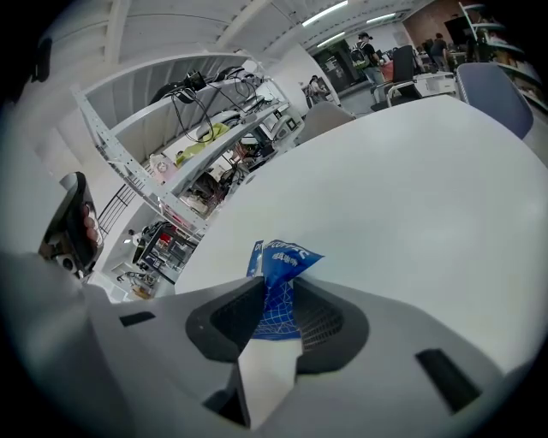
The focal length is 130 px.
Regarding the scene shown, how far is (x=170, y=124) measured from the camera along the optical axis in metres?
0.72

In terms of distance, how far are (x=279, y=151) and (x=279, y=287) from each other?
1249 mm

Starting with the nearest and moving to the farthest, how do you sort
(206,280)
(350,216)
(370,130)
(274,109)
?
(350,216) → (370,130) → (206,280) → (274,109)

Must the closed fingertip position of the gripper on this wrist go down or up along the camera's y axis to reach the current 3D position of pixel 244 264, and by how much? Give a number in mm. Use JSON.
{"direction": "down", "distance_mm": 34}

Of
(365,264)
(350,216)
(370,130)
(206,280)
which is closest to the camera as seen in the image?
(365,264)

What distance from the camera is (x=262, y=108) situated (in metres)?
1.20

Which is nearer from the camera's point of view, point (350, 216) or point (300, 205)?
point (350, 216)

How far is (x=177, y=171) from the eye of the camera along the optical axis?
0.53 metres

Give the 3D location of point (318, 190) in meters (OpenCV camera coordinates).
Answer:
(0.067, -0.038, 0.205)

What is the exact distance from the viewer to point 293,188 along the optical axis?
263 millimetres

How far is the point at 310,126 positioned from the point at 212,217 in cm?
113.9

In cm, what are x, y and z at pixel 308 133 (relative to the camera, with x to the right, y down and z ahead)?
(26.1, -69.2, 99.5)

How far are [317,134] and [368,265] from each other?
3.791ft

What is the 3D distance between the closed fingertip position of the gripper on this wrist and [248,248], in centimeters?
13.2

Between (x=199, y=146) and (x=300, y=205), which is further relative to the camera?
(x=199, y=146)

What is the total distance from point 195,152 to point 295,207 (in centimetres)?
81.8

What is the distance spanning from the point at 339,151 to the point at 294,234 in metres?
0.20

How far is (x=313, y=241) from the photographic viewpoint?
0.15 m

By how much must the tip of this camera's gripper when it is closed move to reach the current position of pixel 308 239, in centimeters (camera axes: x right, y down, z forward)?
(4.4, -2.0, 4.8)

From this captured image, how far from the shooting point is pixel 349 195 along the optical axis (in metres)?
0.16

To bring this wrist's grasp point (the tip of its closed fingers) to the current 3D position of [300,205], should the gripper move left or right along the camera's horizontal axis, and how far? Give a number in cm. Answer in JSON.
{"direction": "right", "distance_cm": 4.3}

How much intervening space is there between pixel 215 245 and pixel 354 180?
0.36 meters

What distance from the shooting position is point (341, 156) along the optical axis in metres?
0.23

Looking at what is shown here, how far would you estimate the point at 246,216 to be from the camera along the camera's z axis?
1.071ft

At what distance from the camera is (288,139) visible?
4.481 ft

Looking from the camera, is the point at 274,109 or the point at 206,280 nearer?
the point at 206,280

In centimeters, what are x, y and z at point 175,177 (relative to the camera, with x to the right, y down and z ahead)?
(-49.5, -17.3, 51.8)
